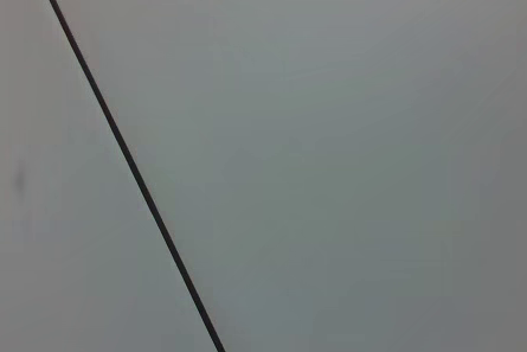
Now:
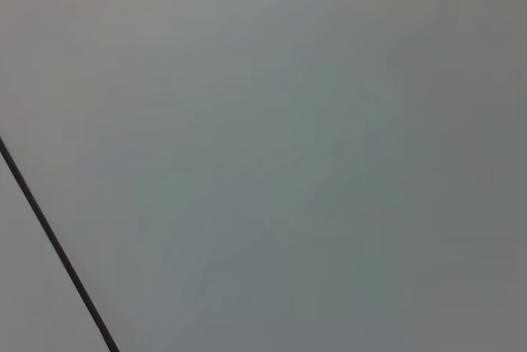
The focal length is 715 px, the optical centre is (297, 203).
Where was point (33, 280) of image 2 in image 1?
[162, 310]
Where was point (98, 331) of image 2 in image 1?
out of view
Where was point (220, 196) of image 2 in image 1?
[349, 234]
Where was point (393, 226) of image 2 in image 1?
out of view
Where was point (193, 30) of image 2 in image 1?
[326, 63]
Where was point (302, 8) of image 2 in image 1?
[438, 42]
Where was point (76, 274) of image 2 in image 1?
[203, 307]
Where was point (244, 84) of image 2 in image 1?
[376, 119]
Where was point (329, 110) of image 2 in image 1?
[465, 149]
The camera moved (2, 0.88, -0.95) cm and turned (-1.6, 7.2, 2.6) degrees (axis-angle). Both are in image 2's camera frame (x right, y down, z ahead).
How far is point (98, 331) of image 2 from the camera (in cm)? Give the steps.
Match in image 1: out of view, so can't triangulate
Depth ≈ 32.5 cm
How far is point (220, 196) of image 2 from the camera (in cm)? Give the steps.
Match in image 1: (349, 234)
Lens distortion: small
Without the rotation = (349, 234) rotated by (1.6, -7.2, -2.6) degrees = (260, 214)
Disparity in x = 260 - 220 = 40 px
Pixels from centre = 260 - 297 = -37 px
Depth = (focal length * move right - pixels from centre * move ahead) / disparity = (715 * 2 - (-37) * (-0.95)) / 40 = (1430 - 35.15) / 40 = 1394.85 / 40 = 34.9 cm
